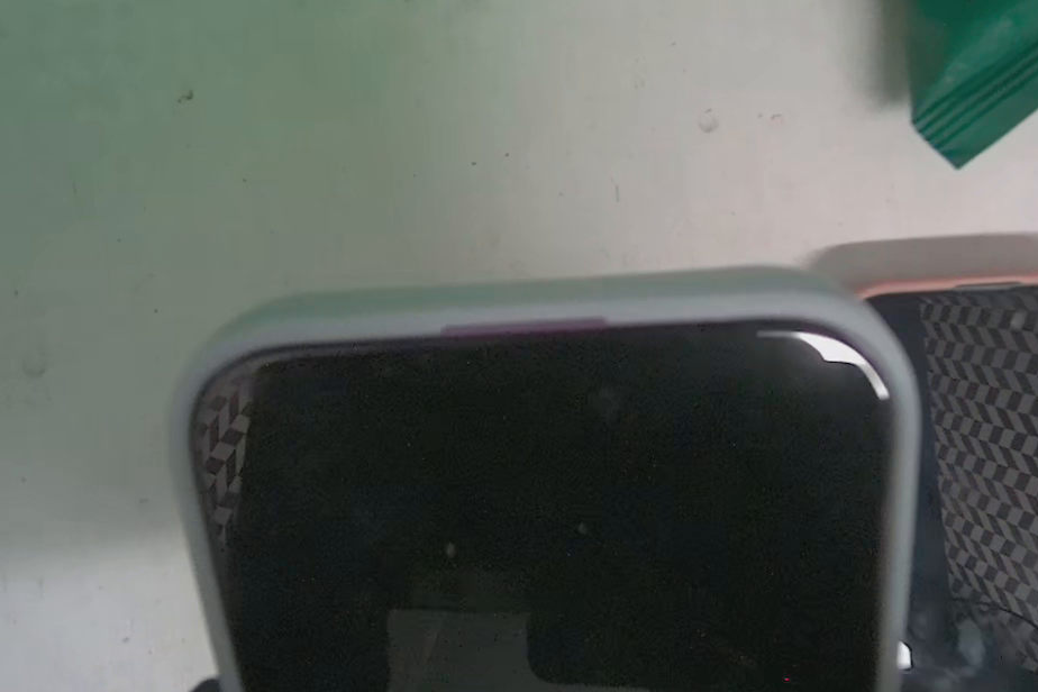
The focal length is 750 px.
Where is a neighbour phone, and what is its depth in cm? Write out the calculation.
Pixel: (552, 526)
Edges: (202, 585), (904, 585)
Apparent size = 904 − 202 = 702 px
True size ≈ 6.8 cm
Distance = focal length × true size / apparent size = 750 × 6.8 / 702 = 7.3 cm
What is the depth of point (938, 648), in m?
0.162
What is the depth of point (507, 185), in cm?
15.5
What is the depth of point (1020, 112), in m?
0.149
